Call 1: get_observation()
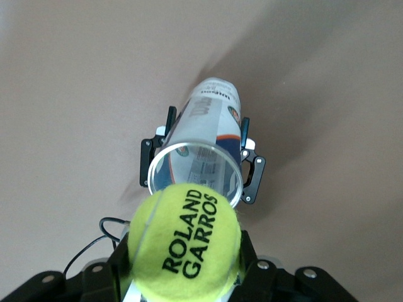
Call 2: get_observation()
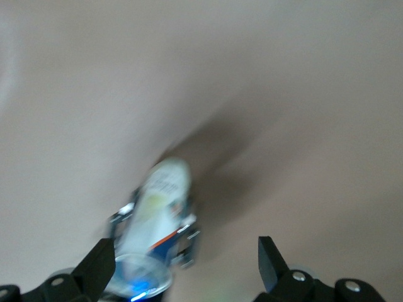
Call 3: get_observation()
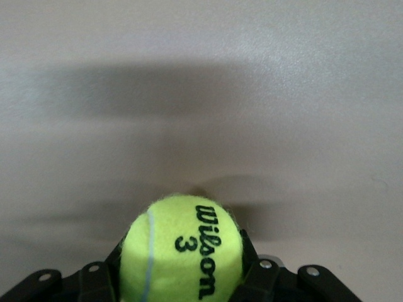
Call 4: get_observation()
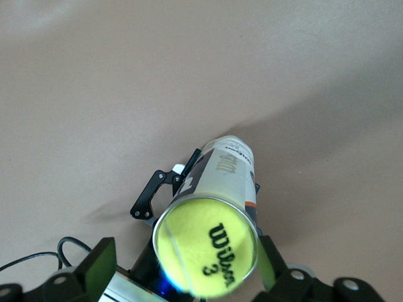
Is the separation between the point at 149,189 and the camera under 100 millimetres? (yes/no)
No
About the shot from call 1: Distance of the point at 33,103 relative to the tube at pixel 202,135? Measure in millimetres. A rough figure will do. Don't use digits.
Three hundred sixty-two millimetres
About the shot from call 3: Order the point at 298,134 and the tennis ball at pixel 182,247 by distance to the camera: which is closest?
The tennis ball at pixel 182,247
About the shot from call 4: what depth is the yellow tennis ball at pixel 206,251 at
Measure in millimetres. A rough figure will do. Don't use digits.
One hundred fifty-nine millimetres
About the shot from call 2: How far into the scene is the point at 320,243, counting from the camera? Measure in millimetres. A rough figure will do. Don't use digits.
Five hundred four millimetres
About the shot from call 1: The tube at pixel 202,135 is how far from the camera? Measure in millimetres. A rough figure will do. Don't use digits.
One hundred ninety millimetres
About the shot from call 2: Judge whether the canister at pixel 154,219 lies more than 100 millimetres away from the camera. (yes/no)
Yes
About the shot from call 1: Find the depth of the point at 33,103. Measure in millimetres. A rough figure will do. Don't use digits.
Four hundred four millimetres
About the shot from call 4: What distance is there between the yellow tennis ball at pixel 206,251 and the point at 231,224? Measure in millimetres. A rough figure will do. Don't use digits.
Twenty-four millimetres
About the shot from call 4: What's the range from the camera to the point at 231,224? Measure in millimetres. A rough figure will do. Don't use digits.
One hundred fifty-six millimetres
